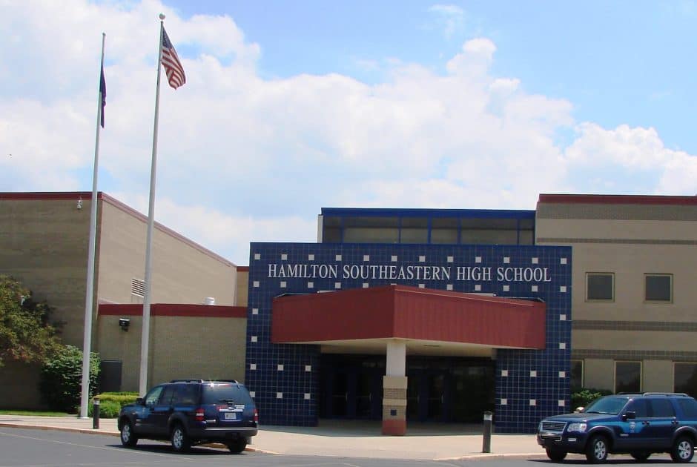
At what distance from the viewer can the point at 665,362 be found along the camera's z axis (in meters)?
38.1

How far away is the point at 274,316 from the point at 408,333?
6738 mm

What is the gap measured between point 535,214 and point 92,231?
18084 mm

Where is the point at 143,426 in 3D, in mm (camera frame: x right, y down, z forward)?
(-5136, 4839, 23781)

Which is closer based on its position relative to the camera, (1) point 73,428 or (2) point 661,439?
(2) point 661,439

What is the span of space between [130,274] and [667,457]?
82.2 ft

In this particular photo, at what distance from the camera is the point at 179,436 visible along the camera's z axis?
2294cm

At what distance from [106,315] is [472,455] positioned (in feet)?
65.7

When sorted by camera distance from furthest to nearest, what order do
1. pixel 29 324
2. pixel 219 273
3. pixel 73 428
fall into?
pixel 219 273 → pixel 29 324 → pixel 73 428

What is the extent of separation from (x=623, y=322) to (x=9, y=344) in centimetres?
2419

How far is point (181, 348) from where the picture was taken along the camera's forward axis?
38.7 metres

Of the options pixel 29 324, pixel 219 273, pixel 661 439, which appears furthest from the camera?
pixel 219 273

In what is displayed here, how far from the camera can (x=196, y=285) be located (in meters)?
50.5

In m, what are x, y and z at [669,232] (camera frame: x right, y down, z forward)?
(13.11, -0.05, 38.72)

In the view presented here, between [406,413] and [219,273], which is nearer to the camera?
[406,413]

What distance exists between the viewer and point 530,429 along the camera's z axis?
3394cm

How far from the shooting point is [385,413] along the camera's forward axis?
3075cm

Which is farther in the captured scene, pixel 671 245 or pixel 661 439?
pixel 671 245

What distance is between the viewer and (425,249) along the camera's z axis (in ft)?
116

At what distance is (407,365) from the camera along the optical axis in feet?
131

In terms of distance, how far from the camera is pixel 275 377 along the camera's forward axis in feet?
116

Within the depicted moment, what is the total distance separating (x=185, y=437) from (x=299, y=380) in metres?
12.5

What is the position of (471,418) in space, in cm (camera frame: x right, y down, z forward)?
(508, 766, 3928)
